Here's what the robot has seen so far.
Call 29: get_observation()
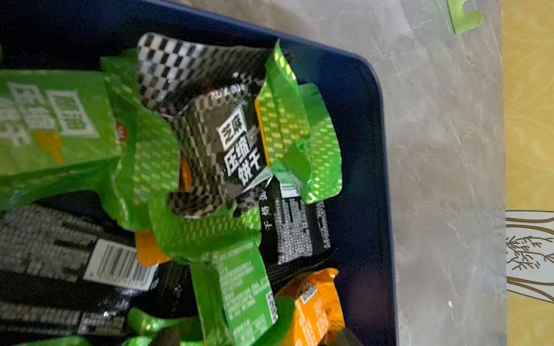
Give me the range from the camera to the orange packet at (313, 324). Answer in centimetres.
17.0 centimetres

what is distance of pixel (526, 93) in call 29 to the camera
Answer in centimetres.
49.8 centimetres

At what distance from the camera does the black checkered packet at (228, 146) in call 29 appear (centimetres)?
11.9 centimetres

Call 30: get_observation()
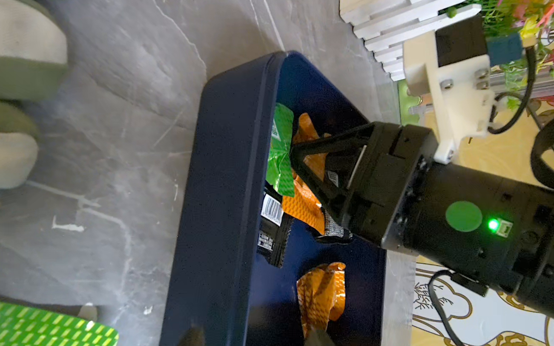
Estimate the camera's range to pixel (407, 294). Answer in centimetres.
54.6 centimetres

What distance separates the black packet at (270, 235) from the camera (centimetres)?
21.1 centimetres

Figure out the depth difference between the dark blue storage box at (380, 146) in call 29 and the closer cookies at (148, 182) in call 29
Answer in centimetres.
5.5 centimetres

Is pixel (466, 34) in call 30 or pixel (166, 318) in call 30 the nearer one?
pixel (166, 318) in call 30

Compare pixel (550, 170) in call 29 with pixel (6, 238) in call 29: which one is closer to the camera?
pixel (6, 238) in call 29

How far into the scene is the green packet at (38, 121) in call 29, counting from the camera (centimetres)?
8.3 centimetres

